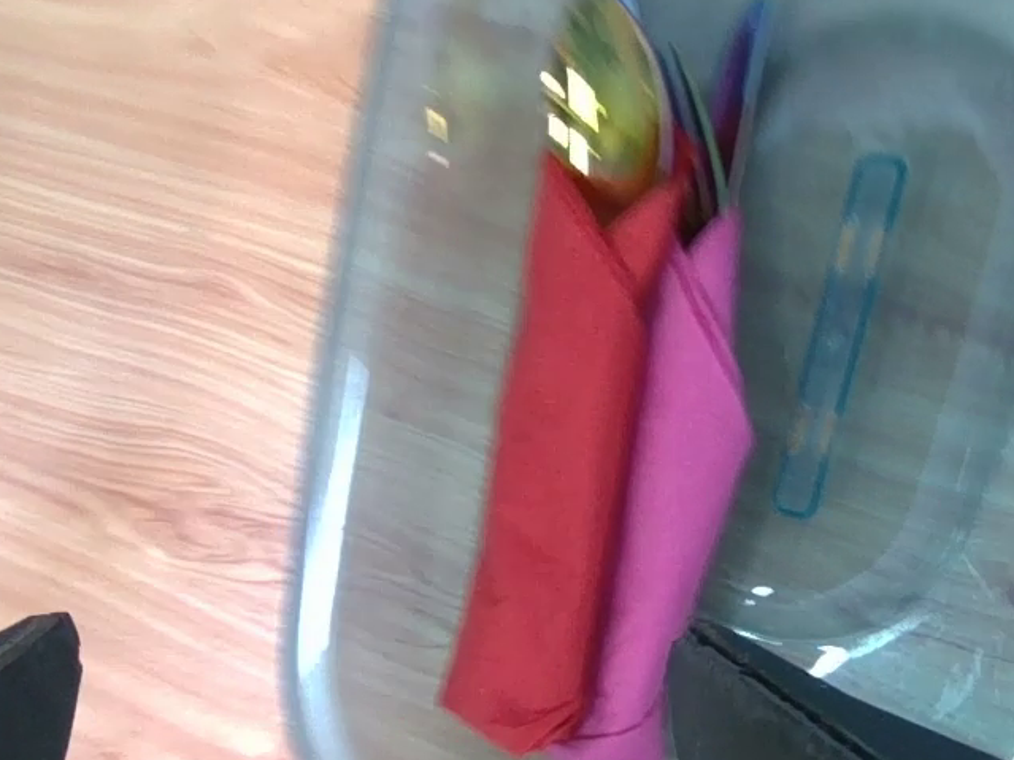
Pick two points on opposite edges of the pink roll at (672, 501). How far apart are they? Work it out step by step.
Actual size ≈ 2.9 cm
Endpoints: (629, 491), (728, 515)
Size in pixels = √((728 - 629)² + (515 - 491)²) = 102 px
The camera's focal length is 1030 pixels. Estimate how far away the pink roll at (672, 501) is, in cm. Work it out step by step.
Depth = focal length × actual size / size in pixels = 1030 × 2.9 / 102 = 29.3 cm
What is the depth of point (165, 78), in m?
0.371
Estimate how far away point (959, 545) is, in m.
0.298
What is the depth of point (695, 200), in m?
0.288
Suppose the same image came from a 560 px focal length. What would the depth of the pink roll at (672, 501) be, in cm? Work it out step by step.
Depth = focal length × actual size / size in pixels = 560 × 2.9 / 102 = 15.9 cm
